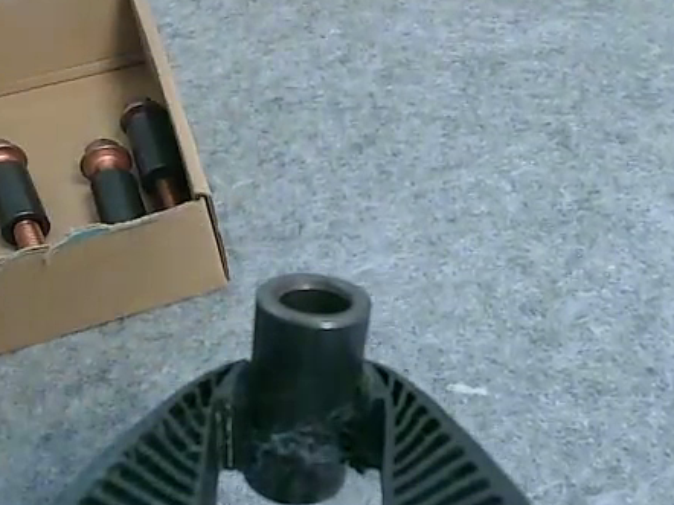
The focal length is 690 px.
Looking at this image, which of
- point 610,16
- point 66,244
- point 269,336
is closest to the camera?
point 269,336

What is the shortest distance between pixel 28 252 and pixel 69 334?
5.1 centimetres

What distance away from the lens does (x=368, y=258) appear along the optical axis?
10.71 inches

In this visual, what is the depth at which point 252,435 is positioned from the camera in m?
0.11

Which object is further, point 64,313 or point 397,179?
point 397,179

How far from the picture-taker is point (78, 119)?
1.080 feet

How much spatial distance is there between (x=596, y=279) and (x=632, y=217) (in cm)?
3.7

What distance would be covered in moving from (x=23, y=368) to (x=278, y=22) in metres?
0.23

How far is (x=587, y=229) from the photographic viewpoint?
0.911 feet

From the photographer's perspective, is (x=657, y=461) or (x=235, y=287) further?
(x=235, y=287)

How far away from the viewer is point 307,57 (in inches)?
13.97

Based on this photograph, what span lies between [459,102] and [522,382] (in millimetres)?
148

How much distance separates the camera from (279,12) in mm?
382

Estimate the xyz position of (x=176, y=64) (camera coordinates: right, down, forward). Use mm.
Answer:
(-83, -97, 355)

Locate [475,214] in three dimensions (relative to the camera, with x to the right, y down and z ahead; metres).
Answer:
(0.057, -0.016, 0.285)

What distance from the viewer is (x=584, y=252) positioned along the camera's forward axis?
0.887 ft

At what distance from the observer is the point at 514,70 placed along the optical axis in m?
0.34

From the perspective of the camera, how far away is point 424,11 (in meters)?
0.38

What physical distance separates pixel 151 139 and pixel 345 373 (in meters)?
0.21

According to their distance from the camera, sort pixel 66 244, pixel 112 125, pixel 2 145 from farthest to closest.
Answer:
pixel 112 125 → pixel 2 145 → pixel 66 244

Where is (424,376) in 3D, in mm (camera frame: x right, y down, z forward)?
(31, 43, 239)

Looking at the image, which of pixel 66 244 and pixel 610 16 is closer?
pixel 66 244

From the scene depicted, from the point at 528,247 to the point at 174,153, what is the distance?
0.15 m
